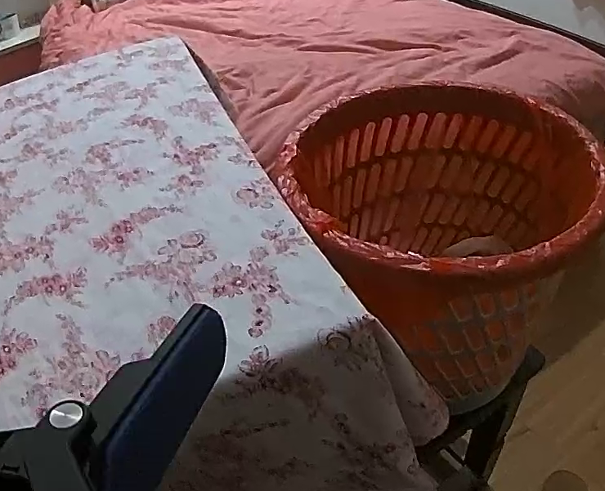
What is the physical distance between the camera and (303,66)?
3.851 ft

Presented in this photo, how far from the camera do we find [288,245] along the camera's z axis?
305mm

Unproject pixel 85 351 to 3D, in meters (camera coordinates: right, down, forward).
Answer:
(-0.122, 0.061, 0.256)

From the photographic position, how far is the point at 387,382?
0.268 metres

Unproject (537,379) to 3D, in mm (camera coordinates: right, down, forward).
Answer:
(471, 298, 951)

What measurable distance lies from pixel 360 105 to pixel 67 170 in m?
0.280

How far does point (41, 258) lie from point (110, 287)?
73 mm

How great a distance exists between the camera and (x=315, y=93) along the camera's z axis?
39.67 inches

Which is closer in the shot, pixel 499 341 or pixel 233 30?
pixel 499 341

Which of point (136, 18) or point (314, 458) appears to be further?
point (136, 18)

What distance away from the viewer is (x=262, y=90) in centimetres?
108.3

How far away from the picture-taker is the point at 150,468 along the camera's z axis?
8.7cm

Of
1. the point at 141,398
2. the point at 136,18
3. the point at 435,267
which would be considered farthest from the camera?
the point at 136,18

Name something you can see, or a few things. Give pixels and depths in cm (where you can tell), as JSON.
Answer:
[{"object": "pale crumpled scrap", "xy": [478, 245]}, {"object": "salmon cover", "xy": [371, 40], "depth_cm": 127.0}, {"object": "orange slatted basket", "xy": [449, 171], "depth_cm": 51.4}]

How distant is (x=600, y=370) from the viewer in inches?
36.51

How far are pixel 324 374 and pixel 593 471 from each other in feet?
2.669

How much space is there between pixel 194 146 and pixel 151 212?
8.9cm

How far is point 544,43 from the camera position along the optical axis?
1.155 m
